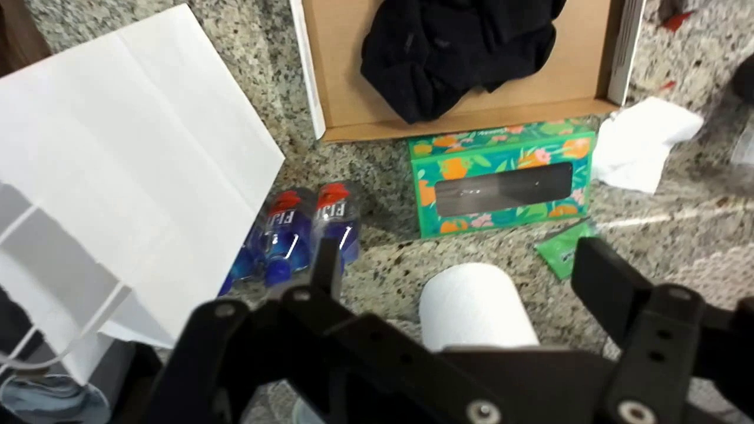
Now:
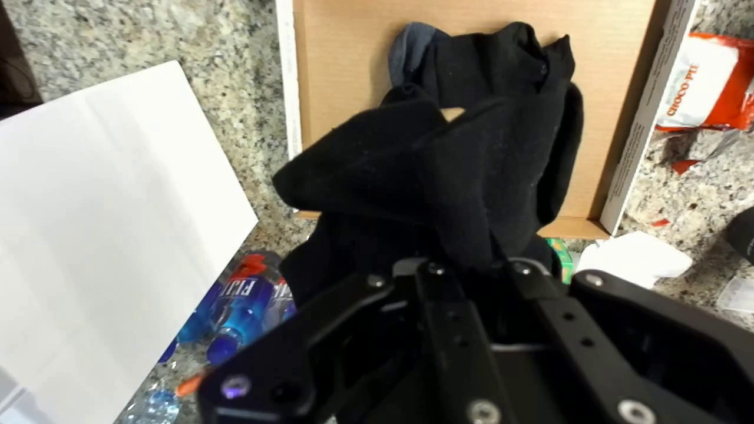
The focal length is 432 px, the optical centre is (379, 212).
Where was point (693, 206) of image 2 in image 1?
[697, 63]
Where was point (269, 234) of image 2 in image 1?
[297, 170]
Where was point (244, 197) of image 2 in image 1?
[269, 135]
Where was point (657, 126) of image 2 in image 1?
out of view
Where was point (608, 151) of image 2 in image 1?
[610, 21]
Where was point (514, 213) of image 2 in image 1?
moved
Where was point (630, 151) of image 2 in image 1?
[628, 17]
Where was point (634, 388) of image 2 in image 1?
on the gripper
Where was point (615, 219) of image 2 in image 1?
[623, 92]
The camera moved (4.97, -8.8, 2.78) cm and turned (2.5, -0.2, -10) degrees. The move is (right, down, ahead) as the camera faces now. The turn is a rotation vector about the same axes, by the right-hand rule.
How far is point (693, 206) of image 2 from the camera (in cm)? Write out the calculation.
Same point in image 1: (697, 63)
Lens distortion: small
Corrected for the turn = (697, 63) rotated by (-2.5, 0.2, 10) degrees = (715, 140)
Shift in y = 140 - 206 = -66 px
Pixels from centre = 140 - 212 = -72 px
Depth = (focal length · move down - pixels from centre · move ahead) / shift = (432 · (-8.8) - (-72) · 2.78) / (-66) = (-3801.6 - (-200.16)) / (-66) = -3601.44 / (-66) = 54.6 cm
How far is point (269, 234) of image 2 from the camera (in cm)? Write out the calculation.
Same point in image 1: (297, 170)
Lens distortion: small
Corrected for the turn = (297, 170) rotated by (-2.5, 0.2, 10) degrees = (306, 175)
Shift in y = 175 - 234 = -59 px
Pixels from centre = 175 - 212 = -37 px
Depth = (focal length · move down - pixels from centre · move ahead) / shift = (432 · (-8.8) - (-37) · 2.78) / (-59) = (-3801.6 - (-102.86)) / (-59) = -3698.74 / (-59) = 62.7 cm
